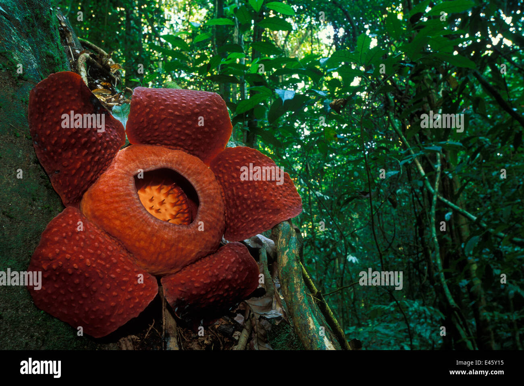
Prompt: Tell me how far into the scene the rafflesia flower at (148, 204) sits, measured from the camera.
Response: 0.907 meters

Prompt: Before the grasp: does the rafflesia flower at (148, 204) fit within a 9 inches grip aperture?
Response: No

